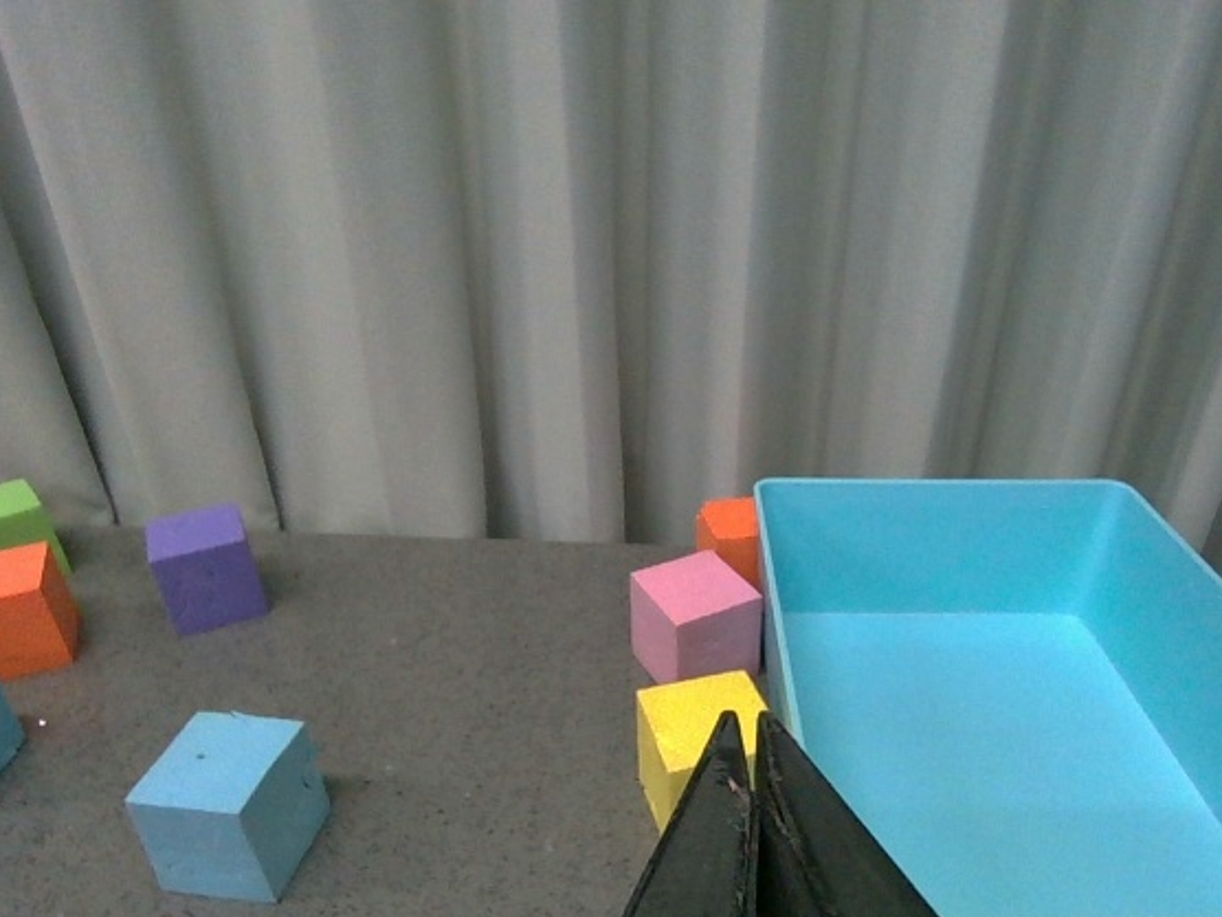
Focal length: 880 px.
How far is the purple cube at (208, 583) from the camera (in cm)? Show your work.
Physical span ≈ 8.0 cm
Edges: (187, 512), (221, 626)
Span in the image = √((221 − 187)² + (626 − 512)²) = 119 px
Distance from the camera = focal length × physical span / span in the image = 880 × 8.0 / 119 = 59.2 cm
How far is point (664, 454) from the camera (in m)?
0.700
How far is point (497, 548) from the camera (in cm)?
67.6
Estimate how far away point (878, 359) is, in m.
0.640
